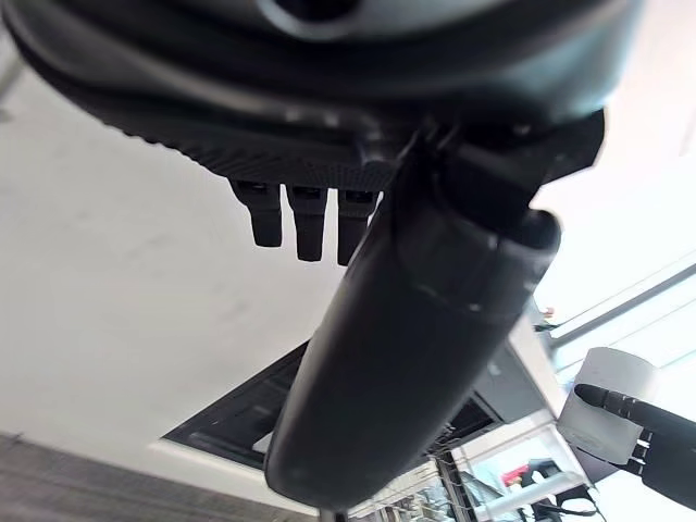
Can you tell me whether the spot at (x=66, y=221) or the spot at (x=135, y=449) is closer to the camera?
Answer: Closer: the spot at (x=66, y=221)
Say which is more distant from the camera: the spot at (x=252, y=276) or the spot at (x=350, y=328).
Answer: The spot at (x=252, y=276) is further away.
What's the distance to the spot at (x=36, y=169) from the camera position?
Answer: Approximately 30.1 cm.
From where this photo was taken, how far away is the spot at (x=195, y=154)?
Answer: The depth is 7.3 cm.
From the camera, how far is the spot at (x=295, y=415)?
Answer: Estimated at 8.3 cm.
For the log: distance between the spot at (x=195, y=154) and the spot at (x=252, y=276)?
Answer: That's roughly 35.8 cm.
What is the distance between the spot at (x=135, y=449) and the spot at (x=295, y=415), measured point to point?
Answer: About 73.6 cm, straight-line.
